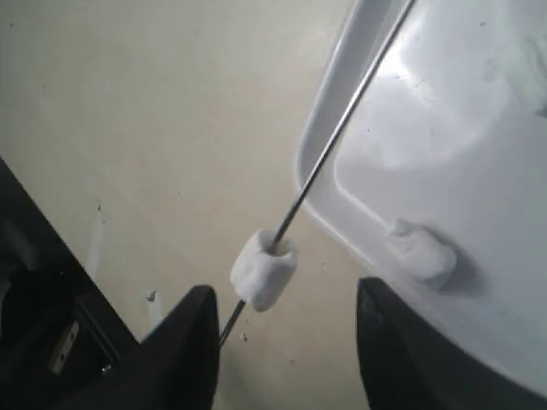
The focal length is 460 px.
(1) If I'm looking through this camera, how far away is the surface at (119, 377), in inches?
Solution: Close to 3.0 inches.
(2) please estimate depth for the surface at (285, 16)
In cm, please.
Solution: Approximately 24.2 centimetres.
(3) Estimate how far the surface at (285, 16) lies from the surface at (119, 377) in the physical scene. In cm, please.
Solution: Roughly 21.0 centimetres.
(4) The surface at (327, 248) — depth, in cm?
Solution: Looks like 22.9 centimetres.
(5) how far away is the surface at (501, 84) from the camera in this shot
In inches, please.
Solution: Its depth is about 6.5 inches.
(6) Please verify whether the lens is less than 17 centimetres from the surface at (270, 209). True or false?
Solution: False
